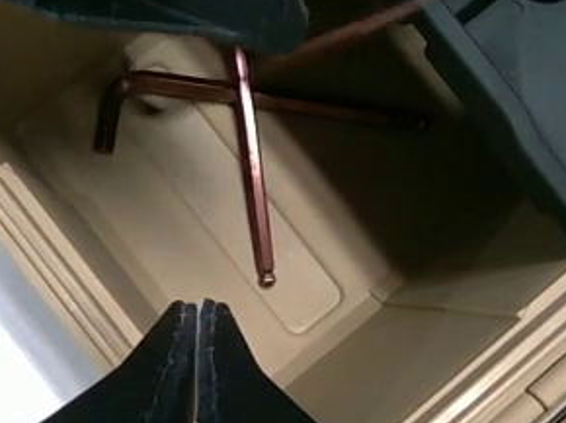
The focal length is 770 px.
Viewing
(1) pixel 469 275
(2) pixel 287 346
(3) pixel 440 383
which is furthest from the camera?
(2) pixel 287 346

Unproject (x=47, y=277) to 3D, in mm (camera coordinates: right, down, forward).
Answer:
(-73, 21, 231)

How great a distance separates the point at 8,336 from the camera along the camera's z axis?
38.9cm

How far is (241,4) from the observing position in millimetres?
197

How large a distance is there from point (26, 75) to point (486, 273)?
223 mm

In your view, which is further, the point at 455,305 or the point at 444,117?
the point at 444,117

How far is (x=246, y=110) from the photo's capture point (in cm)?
41.1

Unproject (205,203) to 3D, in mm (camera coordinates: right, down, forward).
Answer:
(-42, -4, 411)

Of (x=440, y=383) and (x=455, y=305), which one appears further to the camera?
(x=455, y=305)

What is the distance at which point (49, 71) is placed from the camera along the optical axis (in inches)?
14.25

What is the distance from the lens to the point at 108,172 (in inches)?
15.86

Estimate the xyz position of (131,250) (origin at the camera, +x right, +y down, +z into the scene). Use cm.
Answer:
(-8.0, 2.1, 40.0)

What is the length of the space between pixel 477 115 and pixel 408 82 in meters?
0.151

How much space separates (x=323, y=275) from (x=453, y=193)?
86 mm

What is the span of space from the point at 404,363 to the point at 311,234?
12.8 centimetres

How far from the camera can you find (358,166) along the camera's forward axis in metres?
0.426

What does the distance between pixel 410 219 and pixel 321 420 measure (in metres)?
0.150

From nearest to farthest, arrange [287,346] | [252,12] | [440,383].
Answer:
[252,12] → [440,383] → [287,346]

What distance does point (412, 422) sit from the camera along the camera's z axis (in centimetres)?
25.4

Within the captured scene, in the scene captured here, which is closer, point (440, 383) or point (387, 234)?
point (440, 383)

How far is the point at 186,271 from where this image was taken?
405 mm

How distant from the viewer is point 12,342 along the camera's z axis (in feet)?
1.277

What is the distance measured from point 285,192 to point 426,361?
154mm
